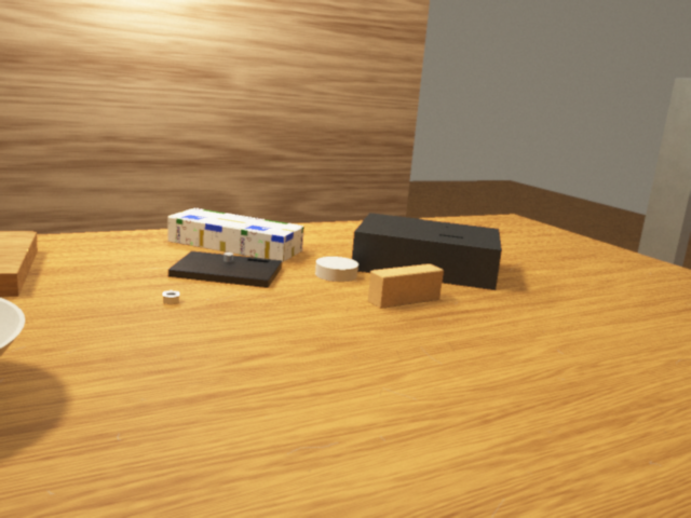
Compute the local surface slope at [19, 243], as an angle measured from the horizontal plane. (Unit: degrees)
0
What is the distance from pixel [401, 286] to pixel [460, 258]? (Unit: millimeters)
97
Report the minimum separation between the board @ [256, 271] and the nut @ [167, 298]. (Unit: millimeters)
52
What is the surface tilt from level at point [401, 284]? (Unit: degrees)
90
